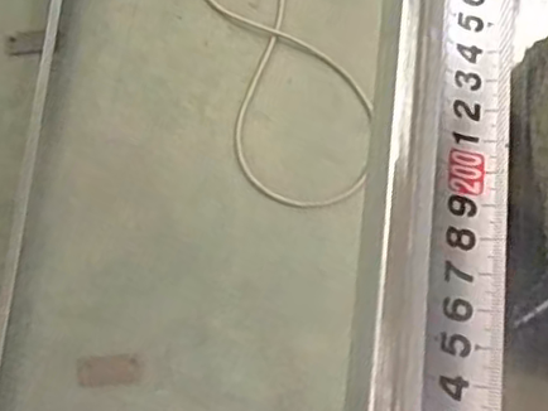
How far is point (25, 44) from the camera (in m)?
1.242
